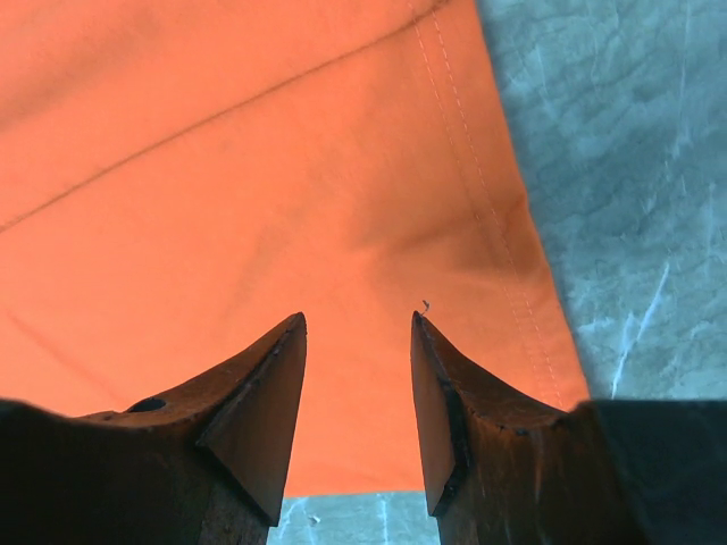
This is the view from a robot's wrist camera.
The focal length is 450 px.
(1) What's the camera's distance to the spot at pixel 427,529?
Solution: 25.6 centimetres
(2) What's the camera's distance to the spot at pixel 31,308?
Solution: 24.6 centimetres
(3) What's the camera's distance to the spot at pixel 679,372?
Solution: 16.8 centimetres
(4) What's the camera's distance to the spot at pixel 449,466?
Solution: 7.4 centimetres
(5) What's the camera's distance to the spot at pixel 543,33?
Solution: 12.7 centimetres
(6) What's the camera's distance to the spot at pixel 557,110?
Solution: 13.6 centimetres
